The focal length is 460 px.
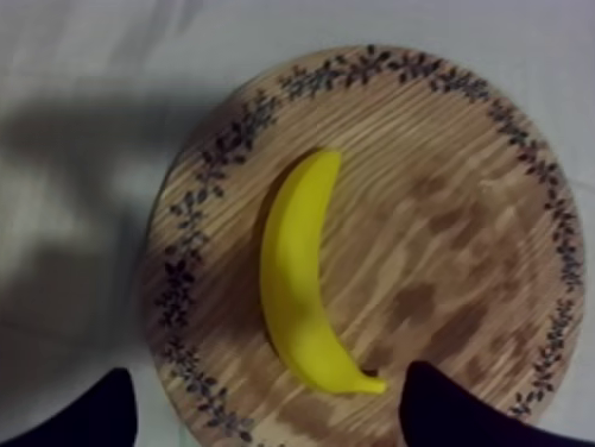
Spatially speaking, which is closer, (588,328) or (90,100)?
(90,100)

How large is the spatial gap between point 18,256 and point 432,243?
11.12 inches

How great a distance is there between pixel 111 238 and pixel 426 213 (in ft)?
0.692

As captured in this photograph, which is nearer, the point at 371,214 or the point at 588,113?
the point at 371,214

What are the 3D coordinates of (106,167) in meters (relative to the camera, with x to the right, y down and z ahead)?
(-0.125, -0.037, 0.281)

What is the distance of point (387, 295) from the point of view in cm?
29.9

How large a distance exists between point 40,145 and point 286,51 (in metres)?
0.182

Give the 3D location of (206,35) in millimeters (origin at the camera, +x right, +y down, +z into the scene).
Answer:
(-63, -133, 300)

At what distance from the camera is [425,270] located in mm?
305

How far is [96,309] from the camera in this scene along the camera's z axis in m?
0.277

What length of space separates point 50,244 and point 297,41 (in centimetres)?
22.0

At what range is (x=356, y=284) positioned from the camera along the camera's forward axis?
29.6 cm

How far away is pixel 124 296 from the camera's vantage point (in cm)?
28.1

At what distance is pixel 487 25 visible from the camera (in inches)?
13.54

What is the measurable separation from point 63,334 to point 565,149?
0.422 meters

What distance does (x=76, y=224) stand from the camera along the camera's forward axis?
0.277 metres

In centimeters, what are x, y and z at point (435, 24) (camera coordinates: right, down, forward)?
(11.3, -15.9, 33.4)

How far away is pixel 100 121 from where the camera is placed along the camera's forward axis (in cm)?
28.2

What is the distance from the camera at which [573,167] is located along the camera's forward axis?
1.147 ft

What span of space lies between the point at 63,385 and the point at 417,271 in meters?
0.254
